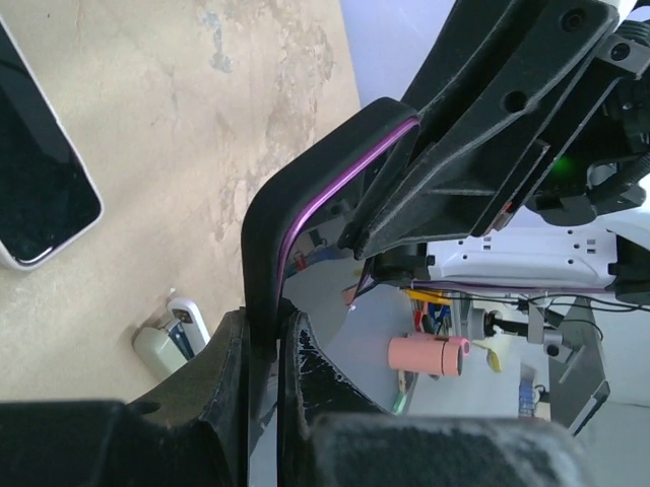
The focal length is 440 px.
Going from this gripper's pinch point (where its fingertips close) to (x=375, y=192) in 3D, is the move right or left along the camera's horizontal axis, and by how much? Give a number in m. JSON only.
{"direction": "right", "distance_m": 0.036}

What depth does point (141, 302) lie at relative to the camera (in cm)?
33.6

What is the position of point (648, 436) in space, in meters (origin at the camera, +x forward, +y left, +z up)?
(2.982, -2.114, -1.270)

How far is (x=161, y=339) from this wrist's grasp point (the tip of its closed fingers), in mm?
210

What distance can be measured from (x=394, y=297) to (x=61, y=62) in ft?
2.489

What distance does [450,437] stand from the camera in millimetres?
32

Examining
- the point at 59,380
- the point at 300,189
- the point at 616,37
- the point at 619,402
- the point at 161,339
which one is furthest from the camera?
the point at 619,402

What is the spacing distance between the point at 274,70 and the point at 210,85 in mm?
127

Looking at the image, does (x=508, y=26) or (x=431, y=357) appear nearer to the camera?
(x=508, y=26)

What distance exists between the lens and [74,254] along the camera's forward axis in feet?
0.929

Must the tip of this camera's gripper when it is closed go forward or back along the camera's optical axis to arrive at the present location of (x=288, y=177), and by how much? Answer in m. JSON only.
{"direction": "back", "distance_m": 0.027}

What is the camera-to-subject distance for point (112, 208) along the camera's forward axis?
310 millimetres

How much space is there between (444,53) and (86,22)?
254 millimetres

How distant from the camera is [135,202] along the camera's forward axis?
1.082 ft

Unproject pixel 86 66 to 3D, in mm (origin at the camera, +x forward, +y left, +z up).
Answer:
(291, 165, 123)

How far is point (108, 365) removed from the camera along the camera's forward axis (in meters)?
0.307

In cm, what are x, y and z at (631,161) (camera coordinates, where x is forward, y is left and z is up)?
(26.8, -18.0, 4.8)

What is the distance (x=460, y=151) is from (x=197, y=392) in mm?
128

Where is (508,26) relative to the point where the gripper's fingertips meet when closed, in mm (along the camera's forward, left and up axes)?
(23, -88, 109)

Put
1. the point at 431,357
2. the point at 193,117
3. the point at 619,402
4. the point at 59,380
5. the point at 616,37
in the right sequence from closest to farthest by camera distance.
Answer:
the point at 616,37 < the point at 59,380 < the point at 193,117 < the point at 431,357 < the point at 619,402

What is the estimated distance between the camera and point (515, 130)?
18.0 centimetres

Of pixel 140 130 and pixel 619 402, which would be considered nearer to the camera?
pixel 140 130

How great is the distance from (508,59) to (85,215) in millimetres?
257

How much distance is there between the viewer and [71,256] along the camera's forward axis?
281 millimetres

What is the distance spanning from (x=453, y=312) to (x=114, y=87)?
52.42 inches

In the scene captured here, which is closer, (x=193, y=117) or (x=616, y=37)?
(x=616, y=37)

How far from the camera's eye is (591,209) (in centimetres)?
29.9
